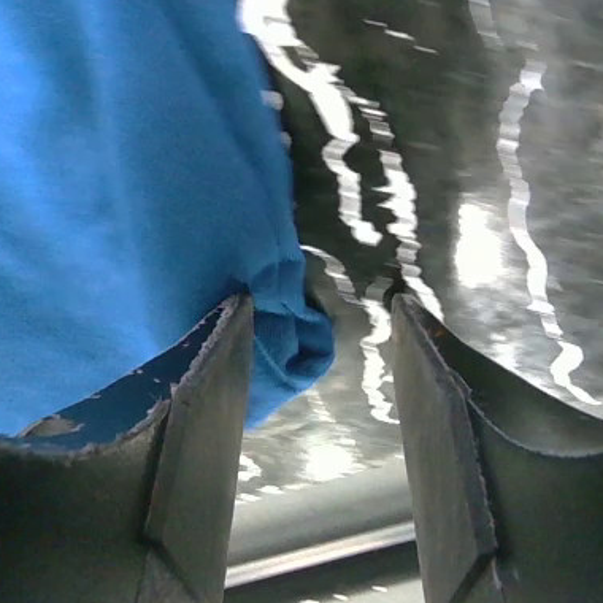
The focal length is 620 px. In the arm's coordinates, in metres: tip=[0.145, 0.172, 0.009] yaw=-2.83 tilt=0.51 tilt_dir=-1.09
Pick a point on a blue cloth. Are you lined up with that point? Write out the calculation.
Blue cloth: at (53, 175)
Spot straight below the gripper: (318, 307)
Offset right in the image: about -0.053 m
Offset up in the image: about 0.037 m
Image right, in the arm's axes = (cos(yaw), sin(yaw)) = (cos(-2.83), sin(-2.83)) = (-0.952, -0.307)
Image up, in the arm's axes = (-sin(yaw), cos(yaw)) = (0.307, -0.952)
Move = offset right * image right + offset up * image up = -0.053 * (-0.952, -0.307) + 0.037 * (0.307, -0.952) = (0.062, -0.019) m
Goal = tip + move = (0.145, 0.172) + (0.062, -0.019) = (0.207, 0.153) m
Length of the move = sqrt(0.062^2 + (-0.019)^2) = 0.065 m
Lined up (within 0.02 m)? 0.065 >= 0.02, so no
